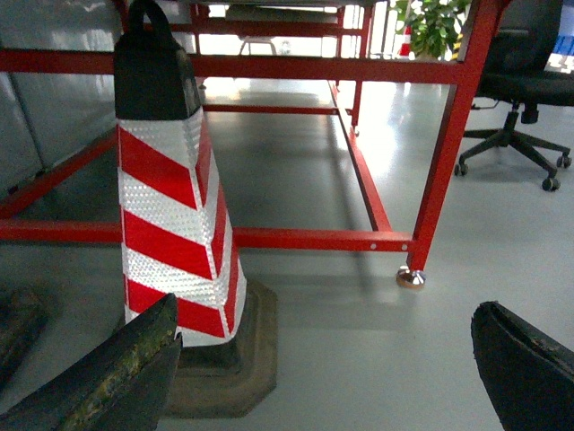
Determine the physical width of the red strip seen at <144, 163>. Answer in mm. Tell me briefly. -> Probably around 50 millimetres.
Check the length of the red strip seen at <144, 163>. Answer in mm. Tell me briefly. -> Around 119 millimetres, longest side.
